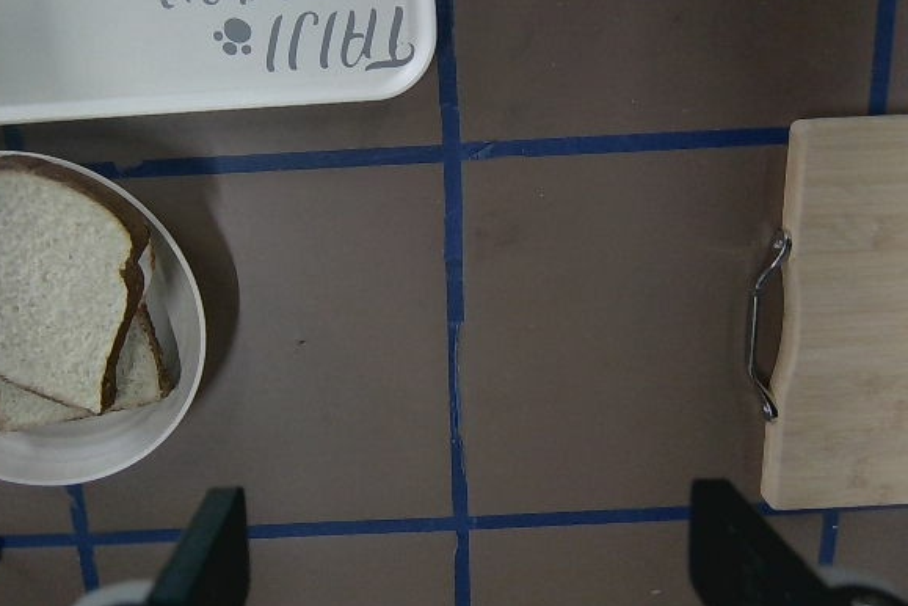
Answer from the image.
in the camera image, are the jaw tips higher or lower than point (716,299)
Lower
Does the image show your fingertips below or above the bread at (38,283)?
Below
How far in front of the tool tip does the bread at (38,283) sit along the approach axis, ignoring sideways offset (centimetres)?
22.8cm
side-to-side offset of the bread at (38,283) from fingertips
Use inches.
Left by 8.3in
